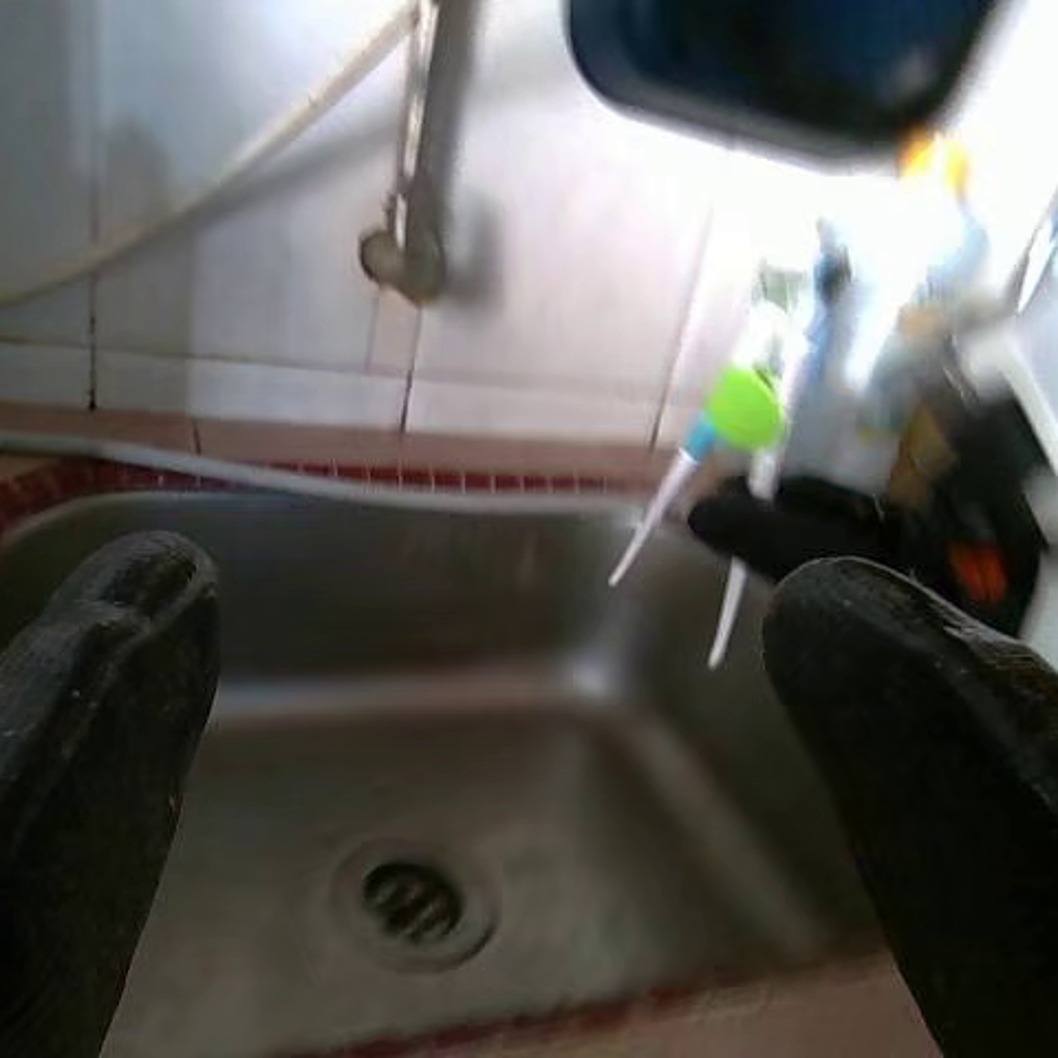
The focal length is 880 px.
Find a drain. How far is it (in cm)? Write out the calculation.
Pixel: (419, 913)
Edges: (336, 905), (490, 905)
Span in pixels = 490 - 336 = 154 px
Real span ≈ 7.9 cm
Depth = focal length · real span / span in pixels = 880 · 7.9 / 154 = 45.1 cm
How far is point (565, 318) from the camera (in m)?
0.577
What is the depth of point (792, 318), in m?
0.510
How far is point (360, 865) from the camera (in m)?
0.454
